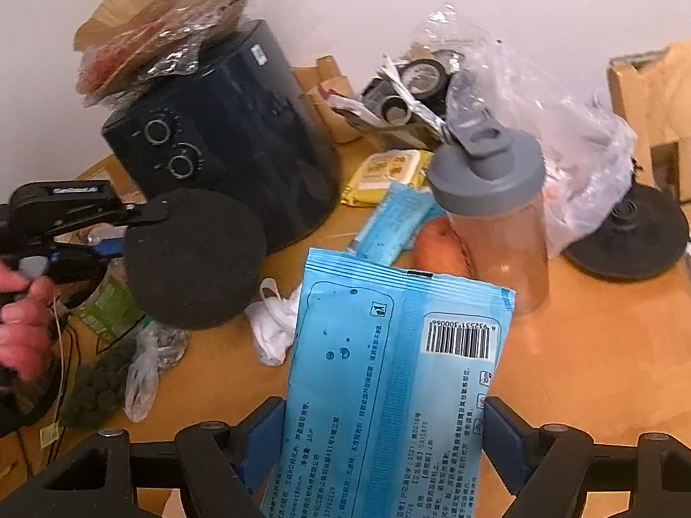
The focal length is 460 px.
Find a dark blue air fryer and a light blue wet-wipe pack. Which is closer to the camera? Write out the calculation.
Dark blue air fryer: pixel (225, 146), depth ≈ 49.5 cm
Light blue wet-wipe pack: pixel (391, 379), depth ≈ 14.4 cm
Depths: 14.4 < 49.5
Answer: light blue wet-wipe pack
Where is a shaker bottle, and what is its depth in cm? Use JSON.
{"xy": [489, 213], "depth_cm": 31.4}
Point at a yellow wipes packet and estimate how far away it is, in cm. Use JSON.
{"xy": [385, 176], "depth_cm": 58.4}
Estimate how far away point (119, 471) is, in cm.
7.3
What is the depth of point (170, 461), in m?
0.088
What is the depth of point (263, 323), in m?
0.475
